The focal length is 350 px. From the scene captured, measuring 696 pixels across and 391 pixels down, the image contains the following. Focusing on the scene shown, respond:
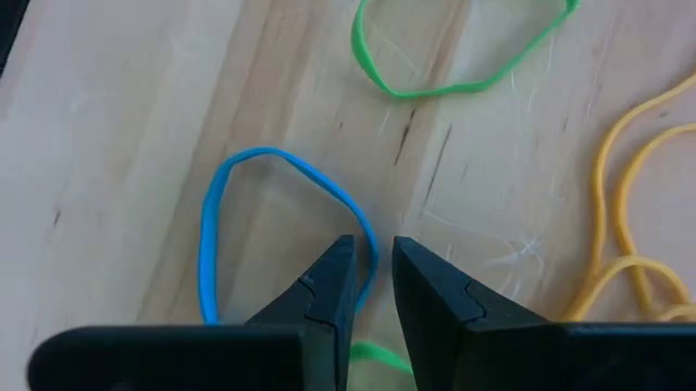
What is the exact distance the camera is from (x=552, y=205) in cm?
10.8

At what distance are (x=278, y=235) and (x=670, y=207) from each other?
0.395ft

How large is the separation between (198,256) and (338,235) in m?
0.044

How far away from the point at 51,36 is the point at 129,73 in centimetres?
3.0

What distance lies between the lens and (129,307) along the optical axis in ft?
0.362

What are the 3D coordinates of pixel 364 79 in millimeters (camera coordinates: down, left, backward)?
(-36, -6, -112)

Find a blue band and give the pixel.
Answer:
[223, 235]

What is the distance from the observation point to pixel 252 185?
112 millimetres

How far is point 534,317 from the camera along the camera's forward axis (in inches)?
2.46

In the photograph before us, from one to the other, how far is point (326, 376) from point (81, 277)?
0.342 ft

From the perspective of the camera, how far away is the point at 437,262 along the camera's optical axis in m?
0.087

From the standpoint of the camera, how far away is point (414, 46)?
0.113 metres

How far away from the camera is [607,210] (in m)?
0.108

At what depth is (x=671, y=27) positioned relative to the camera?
0.111m

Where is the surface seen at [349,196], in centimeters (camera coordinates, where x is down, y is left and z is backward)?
(0.0, -0.1, -11.0)
